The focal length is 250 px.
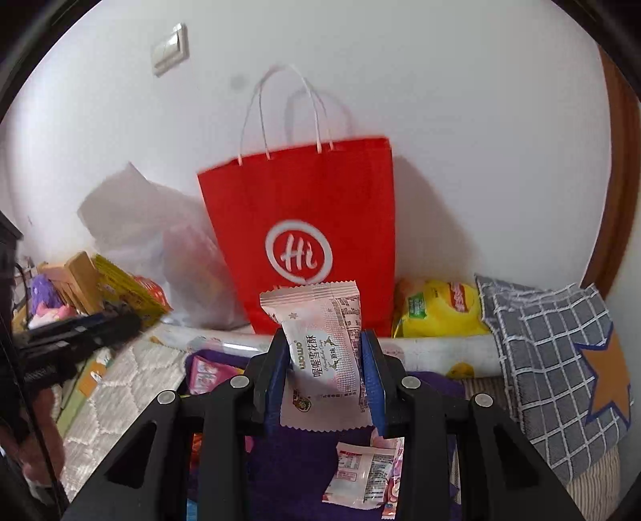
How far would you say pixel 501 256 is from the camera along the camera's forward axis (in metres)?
0.34

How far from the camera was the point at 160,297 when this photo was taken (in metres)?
0.35

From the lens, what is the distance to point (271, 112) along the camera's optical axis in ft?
0.96

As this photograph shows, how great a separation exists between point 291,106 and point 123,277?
29.5cm

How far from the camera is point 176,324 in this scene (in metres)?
0.38

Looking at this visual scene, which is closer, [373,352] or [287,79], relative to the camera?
[373,352]

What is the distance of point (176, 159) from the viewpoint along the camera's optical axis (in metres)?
0.35

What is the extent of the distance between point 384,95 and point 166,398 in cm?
35.9

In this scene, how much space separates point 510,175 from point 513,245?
0.12 m

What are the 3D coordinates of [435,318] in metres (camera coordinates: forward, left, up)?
(0.321, -0.155, -0.063)

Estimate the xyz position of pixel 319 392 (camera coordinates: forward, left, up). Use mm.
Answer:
(102, 3, -54)

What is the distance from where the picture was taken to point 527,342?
0.22m

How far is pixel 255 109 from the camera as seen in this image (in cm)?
29.1

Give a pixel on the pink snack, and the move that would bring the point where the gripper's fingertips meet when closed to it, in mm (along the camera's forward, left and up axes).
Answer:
(325, 356), offset (-23, 1, -1)

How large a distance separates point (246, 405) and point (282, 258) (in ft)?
0.78

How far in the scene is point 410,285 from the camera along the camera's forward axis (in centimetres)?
37.9

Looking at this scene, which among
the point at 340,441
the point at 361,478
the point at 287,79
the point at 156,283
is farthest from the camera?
the point at 156,283

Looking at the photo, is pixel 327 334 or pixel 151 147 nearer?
pixel 327 334
